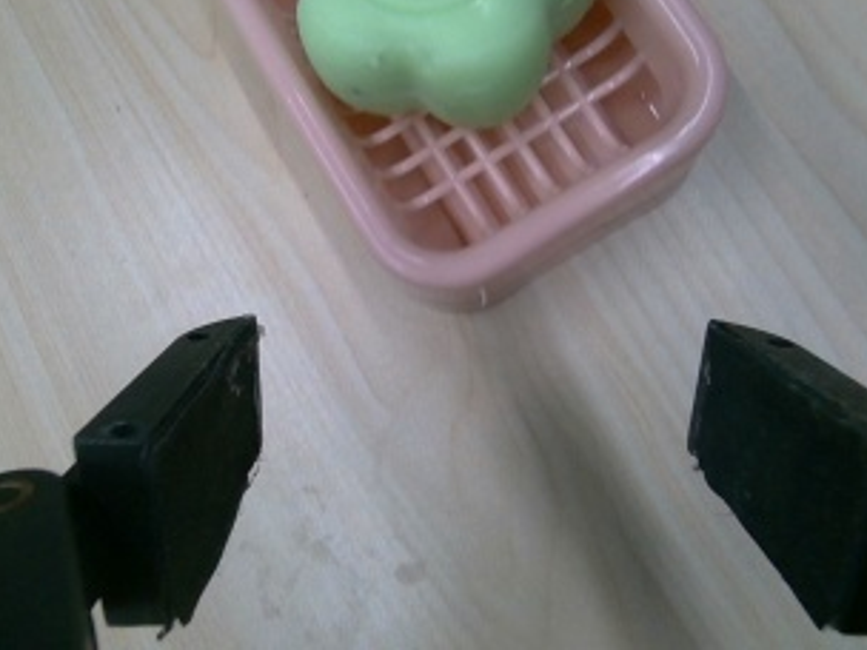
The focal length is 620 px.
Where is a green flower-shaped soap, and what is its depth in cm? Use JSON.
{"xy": [432, 38], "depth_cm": 11.7}
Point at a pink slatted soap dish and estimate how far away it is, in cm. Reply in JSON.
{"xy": [472, 203], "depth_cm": 14.8}
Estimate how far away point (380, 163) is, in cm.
14.4
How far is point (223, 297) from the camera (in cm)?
17.4
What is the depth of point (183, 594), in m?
0.070
